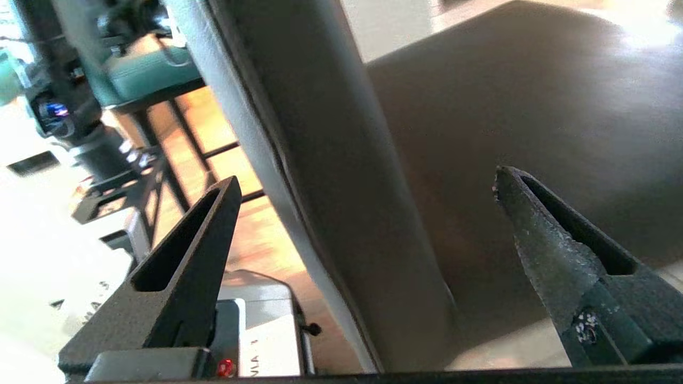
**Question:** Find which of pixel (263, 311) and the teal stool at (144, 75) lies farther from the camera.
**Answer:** The teal stool at (144, 75)

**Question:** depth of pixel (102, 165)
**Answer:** 570 millimeters

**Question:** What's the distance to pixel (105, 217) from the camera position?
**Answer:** 515 millimeters

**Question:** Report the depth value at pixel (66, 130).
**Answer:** 527 millimeters

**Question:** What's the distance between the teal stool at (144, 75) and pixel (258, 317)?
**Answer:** 553 millimeters

